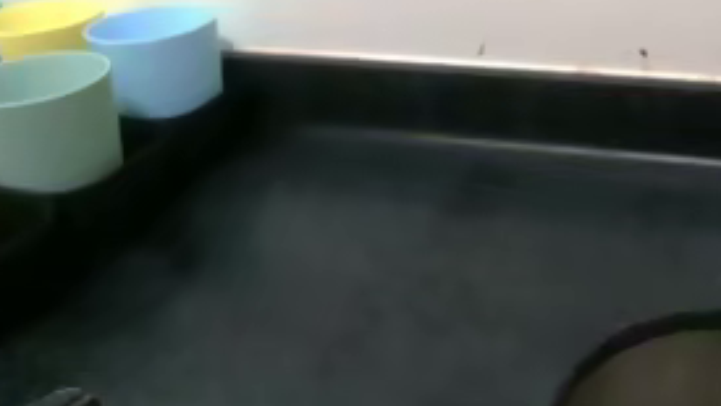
Q: Find the distance between the spot at pixel [266, 328] and the camera. (in centimetres)
A: It's roughly 40.6 centimetres from the lens.
Q: Let me know the depth of the spot at pixel [132, 255]. (in centimetres)
A: The depth is 48.0 centimetres.
Q: What depth does the camera see the spot at pixel [6, 184] at (centimetres)?
A: The camera is 49.9 centimetres from the spot at pixel [6, 184].
